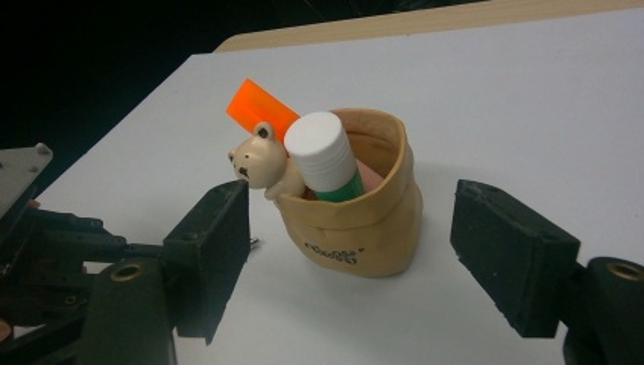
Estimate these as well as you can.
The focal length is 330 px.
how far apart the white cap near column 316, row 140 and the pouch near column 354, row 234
I get 0.05 meters.
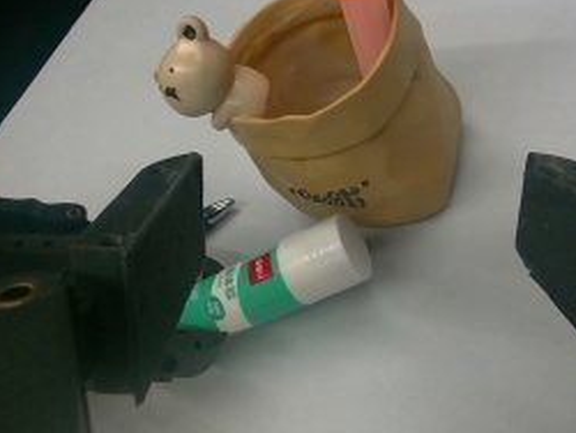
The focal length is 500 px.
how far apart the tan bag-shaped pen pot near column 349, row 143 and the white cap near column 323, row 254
I get 0.05 meters.
